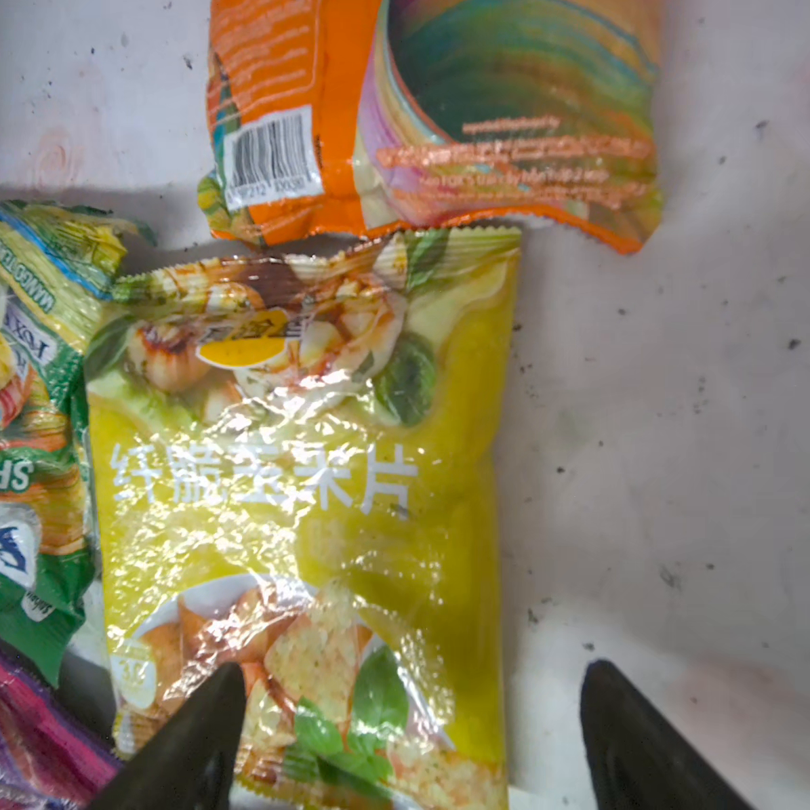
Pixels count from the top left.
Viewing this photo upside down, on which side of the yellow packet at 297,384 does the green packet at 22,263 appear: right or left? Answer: right
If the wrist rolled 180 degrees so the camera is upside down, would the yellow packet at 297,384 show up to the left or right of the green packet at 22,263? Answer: left
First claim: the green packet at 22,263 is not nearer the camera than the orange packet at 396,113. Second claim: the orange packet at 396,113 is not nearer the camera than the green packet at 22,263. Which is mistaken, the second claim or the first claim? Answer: the second claim
